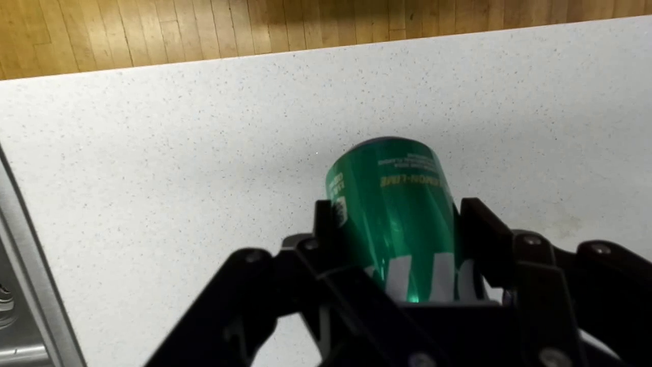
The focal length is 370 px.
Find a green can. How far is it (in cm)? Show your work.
Pixel: (398, 229)
Opposite edges: (349, 245), (454, 209)
Size in pixels = √((454 - 349)² + (245 - 209)²) = 111 px
Real size ≈ 4.5 cm
Distance = focal length × real size / size in pixels = 370 × 4.5 / 111 = 15.0 cm
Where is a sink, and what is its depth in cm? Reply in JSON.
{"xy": [33, 270], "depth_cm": 51.6}
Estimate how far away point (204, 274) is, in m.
0.55
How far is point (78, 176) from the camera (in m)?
0.48
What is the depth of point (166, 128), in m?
0.48
